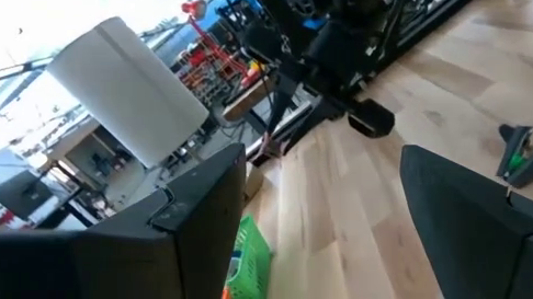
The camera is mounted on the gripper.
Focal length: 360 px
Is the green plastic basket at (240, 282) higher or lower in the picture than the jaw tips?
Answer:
Lower.
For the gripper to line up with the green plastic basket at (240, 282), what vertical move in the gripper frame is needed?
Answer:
Down 26.0 centimetres.
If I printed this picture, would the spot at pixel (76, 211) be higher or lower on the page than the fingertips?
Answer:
Lower.
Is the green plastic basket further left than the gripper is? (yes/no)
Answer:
Yes.
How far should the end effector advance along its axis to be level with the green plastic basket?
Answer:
20.3 centimetres.
